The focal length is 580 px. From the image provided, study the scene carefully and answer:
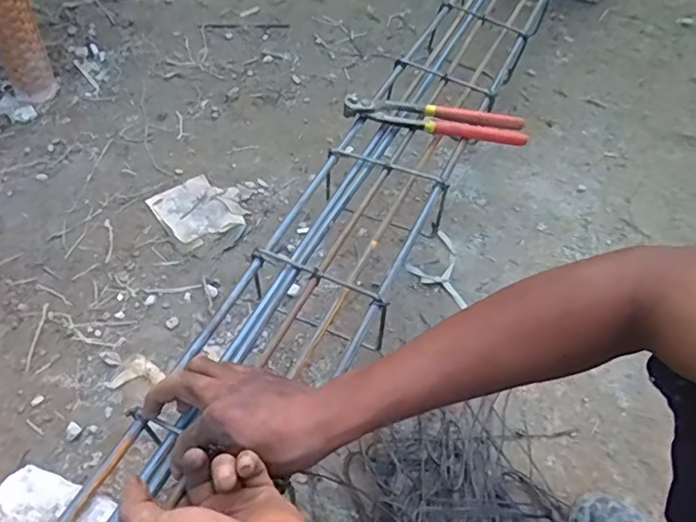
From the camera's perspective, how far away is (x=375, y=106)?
2.309 ft

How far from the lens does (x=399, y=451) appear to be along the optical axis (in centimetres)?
65.4

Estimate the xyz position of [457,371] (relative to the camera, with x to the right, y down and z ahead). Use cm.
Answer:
(7.1, 7.2, 37.6)

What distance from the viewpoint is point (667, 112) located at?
3.666 ft

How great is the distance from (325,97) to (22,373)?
72.0cm

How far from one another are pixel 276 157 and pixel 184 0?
581 millimetres

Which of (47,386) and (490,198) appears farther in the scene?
(490,198)

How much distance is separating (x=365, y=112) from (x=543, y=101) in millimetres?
568

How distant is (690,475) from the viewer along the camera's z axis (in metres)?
0.346

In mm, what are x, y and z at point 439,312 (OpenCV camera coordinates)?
(126, 71, 795)

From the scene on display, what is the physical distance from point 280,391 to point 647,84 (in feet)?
3.704

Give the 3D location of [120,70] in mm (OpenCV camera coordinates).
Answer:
(-450, -377, 1143)

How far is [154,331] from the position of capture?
0.749 metres

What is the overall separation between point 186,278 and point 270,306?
330mm

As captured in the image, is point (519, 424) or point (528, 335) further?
point (519, 424)

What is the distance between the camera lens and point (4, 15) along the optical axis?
93.1 centimetres

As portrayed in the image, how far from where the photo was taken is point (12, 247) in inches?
33.31

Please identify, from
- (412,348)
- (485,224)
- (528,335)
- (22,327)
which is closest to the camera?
(528,335)

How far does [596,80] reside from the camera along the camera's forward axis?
1183mm

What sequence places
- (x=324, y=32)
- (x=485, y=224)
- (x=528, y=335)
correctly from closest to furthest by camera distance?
(x=528, y=335), (x=485, y=224), (x=324, y=32)

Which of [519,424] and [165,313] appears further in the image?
[165,313]

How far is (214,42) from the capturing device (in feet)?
4.030

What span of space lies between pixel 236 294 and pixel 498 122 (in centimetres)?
40.0
